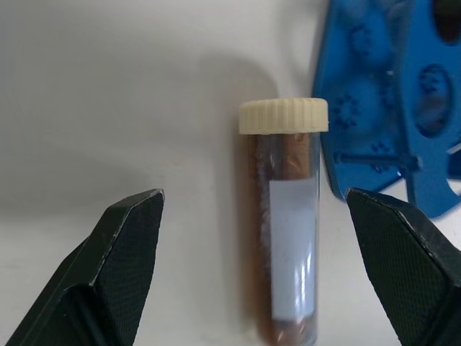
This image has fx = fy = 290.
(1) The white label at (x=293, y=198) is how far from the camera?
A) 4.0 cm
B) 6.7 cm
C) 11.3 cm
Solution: C
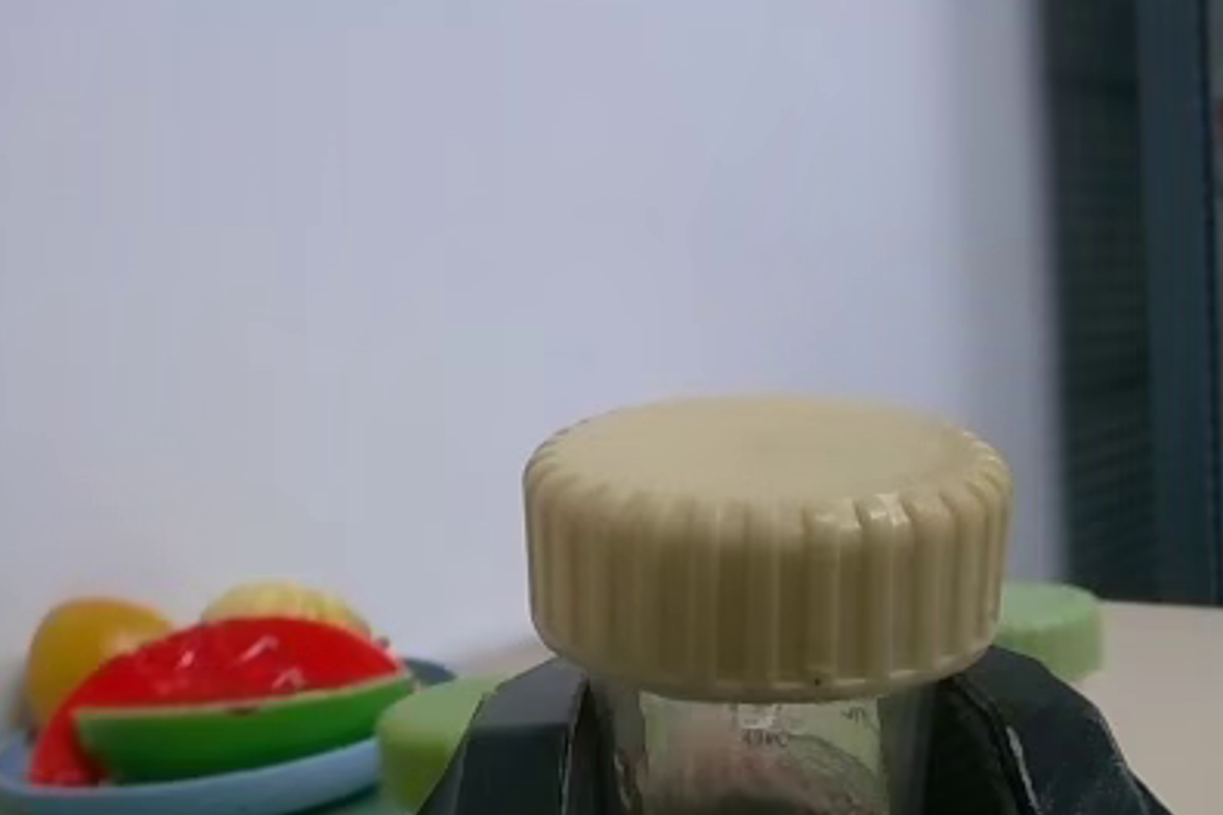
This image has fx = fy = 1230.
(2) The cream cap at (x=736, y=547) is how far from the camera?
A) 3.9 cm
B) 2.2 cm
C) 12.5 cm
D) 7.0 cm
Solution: D
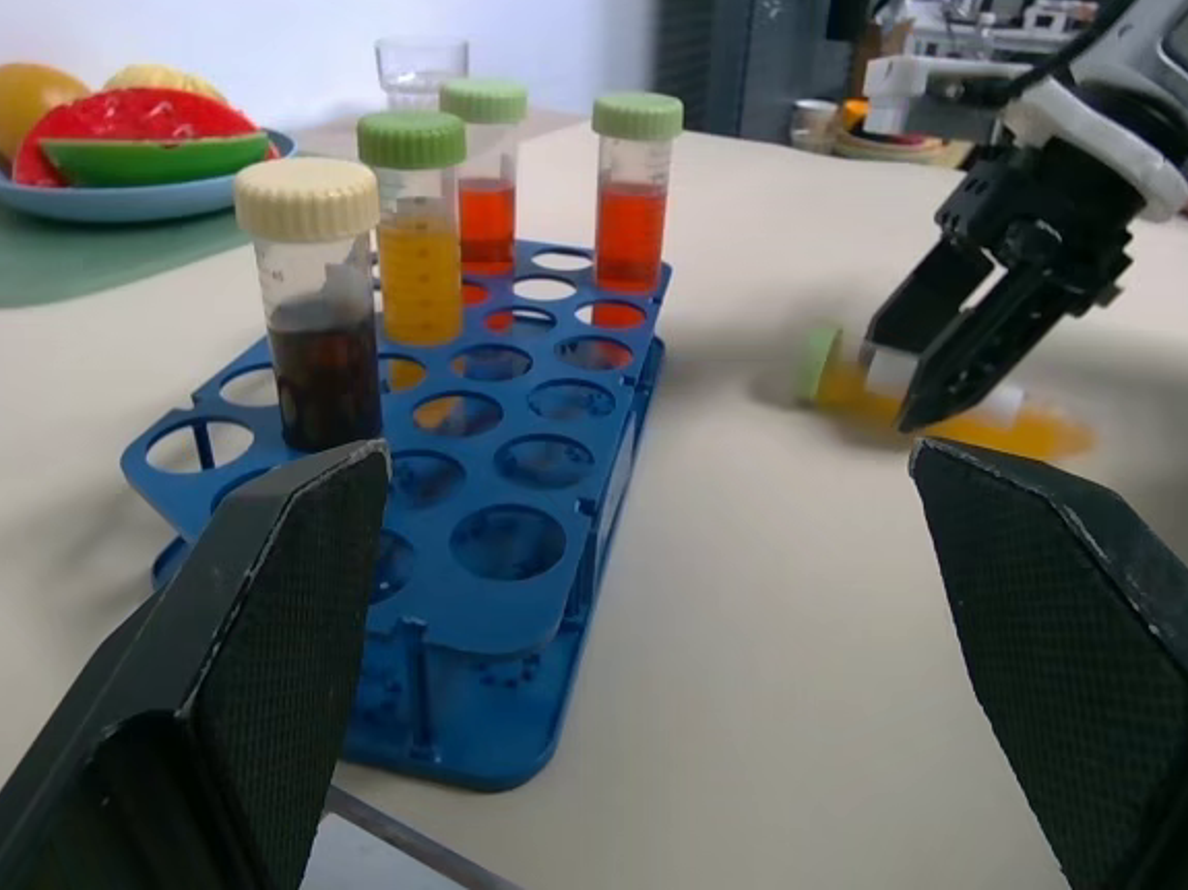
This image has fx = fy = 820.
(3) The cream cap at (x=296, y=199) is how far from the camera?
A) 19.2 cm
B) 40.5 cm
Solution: A
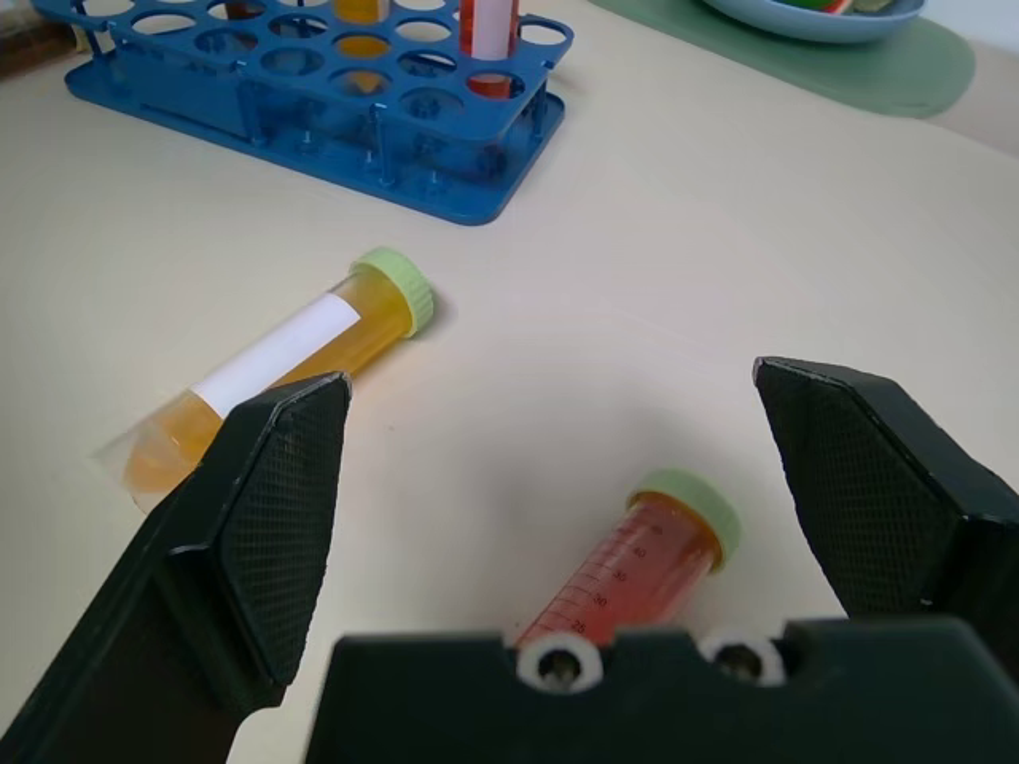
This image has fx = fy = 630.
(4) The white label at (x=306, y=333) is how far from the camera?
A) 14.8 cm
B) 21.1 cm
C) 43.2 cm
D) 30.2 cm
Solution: B
